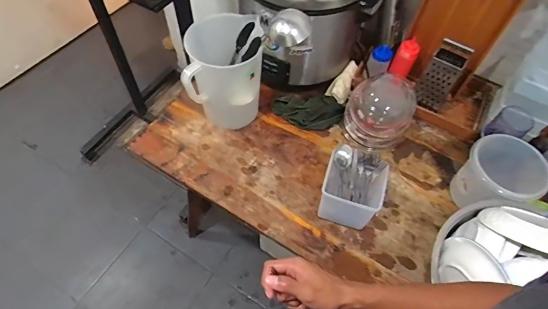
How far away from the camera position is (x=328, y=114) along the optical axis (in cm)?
108.3

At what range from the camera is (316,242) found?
0.894 metres

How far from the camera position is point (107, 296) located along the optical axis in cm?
147.7

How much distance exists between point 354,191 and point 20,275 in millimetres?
1528

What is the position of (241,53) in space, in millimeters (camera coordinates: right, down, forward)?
(-84, -258, 924)

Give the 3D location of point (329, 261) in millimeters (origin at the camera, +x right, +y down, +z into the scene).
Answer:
(136, 261, 878)

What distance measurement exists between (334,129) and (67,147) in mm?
1431

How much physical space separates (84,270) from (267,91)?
115.5 centimetres

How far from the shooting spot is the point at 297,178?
0.997m

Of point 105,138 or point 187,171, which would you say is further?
point 105,138

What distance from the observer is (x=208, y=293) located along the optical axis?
149.9 cm

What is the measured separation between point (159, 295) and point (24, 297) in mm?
581

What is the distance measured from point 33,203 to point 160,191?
0.617 metres

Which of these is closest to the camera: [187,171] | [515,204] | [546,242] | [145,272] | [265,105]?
[546,242]

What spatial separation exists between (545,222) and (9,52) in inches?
94.41

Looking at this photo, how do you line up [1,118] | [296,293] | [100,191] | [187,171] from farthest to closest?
[1,118]
[100,191]
[187,171]
[296,293]

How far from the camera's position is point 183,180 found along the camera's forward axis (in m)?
0.968

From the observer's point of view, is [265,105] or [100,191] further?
[100,191]

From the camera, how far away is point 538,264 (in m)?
0.651

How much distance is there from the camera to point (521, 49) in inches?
37.27

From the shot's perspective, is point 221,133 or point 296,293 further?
point 221,133

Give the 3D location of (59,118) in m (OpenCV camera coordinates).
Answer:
(-1.124, -0.191, 1.884)

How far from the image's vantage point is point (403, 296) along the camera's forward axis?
1.677ft
